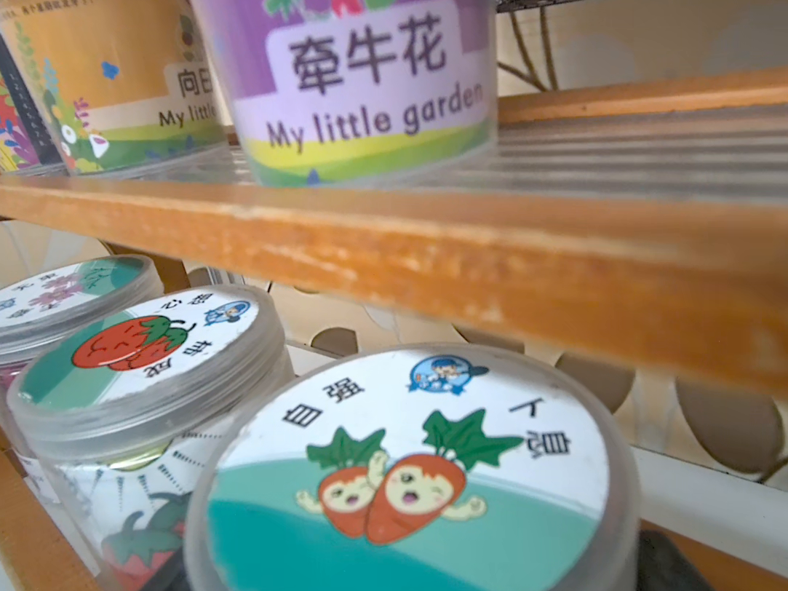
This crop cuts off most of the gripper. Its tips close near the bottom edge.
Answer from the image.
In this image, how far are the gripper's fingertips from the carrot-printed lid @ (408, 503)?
2.4cm.

